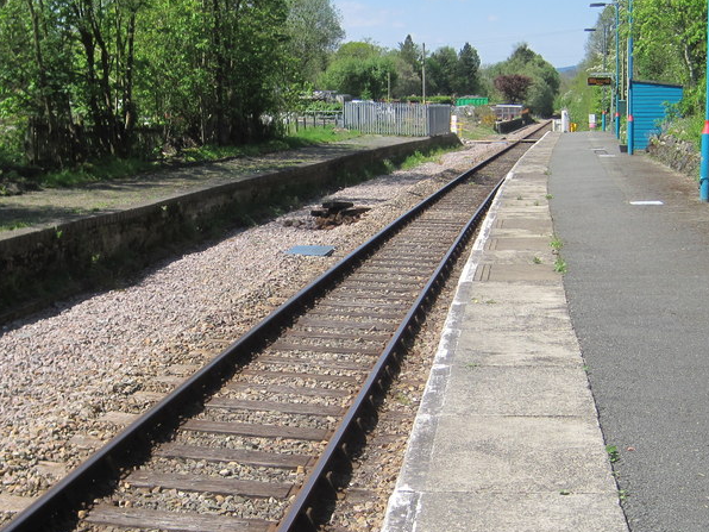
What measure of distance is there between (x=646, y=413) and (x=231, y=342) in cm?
401

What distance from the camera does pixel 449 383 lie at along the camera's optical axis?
25.7 feet

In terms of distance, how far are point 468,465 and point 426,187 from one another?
66.7 feet

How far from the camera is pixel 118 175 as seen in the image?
2020 centimetres

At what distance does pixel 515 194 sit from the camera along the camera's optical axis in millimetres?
23727

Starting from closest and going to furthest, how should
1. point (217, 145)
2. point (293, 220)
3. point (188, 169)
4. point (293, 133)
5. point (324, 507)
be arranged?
1. point (324, 507)
2. point (293, 220)
3. point (188, 169)
4. point (217, 145)
5. point (293, 133)

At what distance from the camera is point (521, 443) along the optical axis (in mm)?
6427

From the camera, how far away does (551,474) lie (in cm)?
586

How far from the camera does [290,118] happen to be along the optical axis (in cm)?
4238

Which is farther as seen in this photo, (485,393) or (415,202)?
(415,202)

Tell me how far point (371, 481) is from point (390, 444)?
0.65 meters

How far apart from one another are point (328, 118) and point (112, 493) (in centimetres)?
4675

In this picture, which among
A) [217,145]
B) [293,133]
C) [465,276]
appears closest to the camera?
[465,276]

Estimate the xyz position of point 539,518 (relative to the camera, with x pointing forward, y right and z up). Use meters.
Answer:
(5.26, 0.97, -1.33)

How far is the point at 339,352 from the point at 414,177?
20997 mm

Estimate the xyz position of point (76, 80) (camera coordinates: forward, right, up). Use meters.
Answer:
(20.67, -5.59, 3.73)

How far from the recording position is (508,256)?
46.5ft

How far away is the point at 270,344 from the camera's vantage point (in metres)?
9.31

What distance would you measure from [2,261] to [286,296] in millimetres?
3106

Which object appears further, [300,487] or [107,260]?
[107,260]

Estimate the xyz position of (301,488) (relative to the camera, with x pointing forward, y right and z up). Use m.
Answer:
(5.79, -0.30, -1.28)

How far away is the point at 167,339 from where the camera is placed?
379 inches

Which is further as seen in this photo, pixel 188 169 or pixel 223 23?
pixel 223 23
